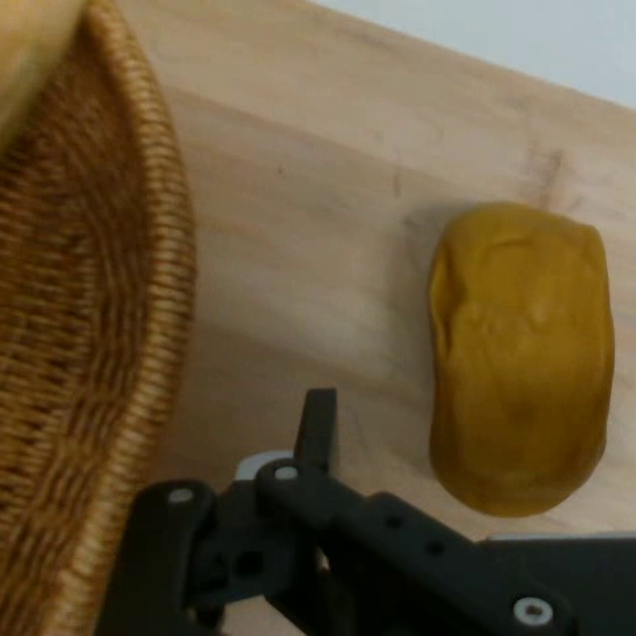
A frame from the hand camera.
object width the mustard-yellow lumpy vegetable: 54mm.
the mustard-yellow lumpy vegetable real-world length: 98mm.
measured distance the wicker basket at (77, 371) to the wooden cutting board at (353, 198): 108mm.
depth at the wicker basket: 261mm.
